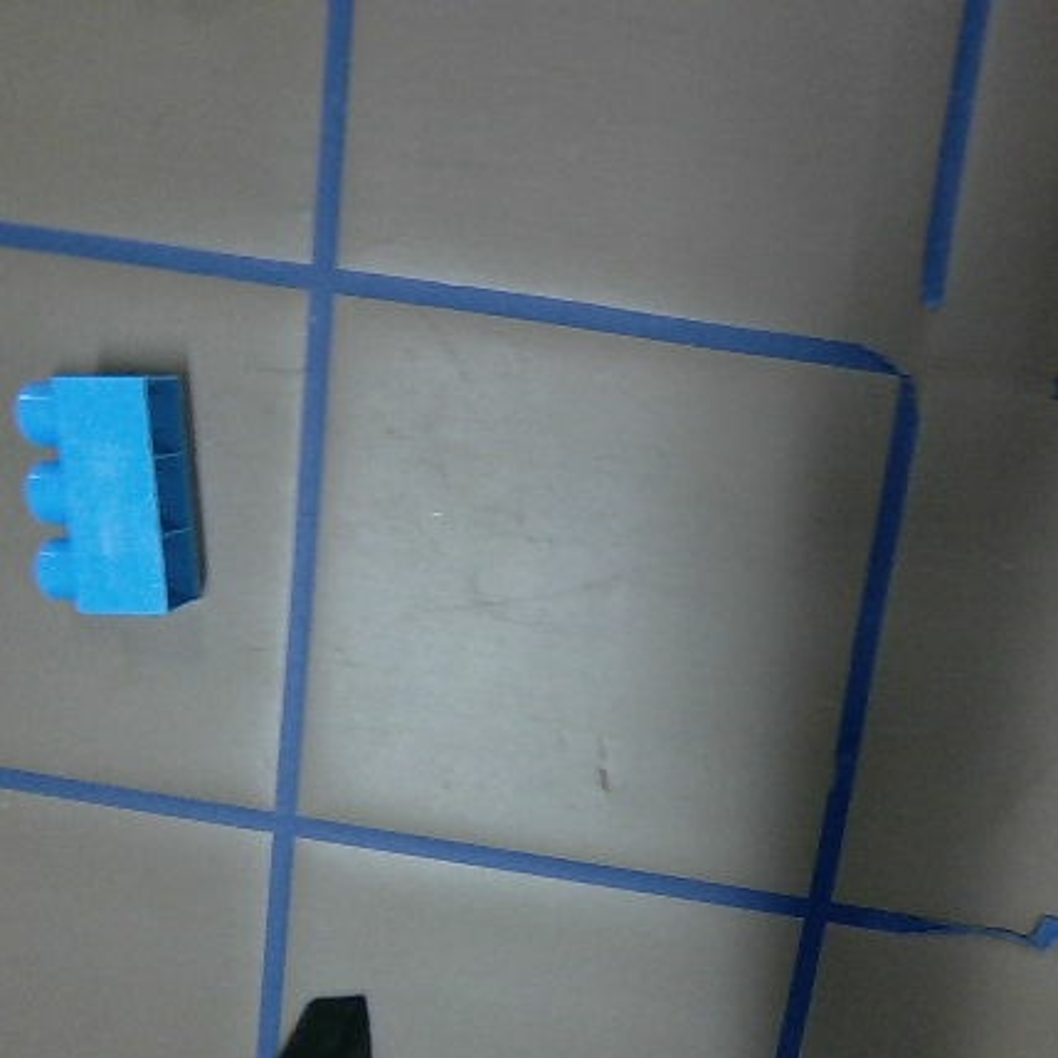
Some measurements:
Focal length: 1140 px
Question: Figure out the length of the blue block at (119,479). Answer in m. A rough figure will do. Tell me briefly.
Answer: Lengthwise, the blue block at (119,479) comes in at around 0.09 meters.

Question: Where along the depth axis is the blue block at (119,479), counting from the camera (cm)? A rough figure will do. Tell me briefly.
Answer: The distance from the camera to the blue block at (119,479) is 46 centimeters.

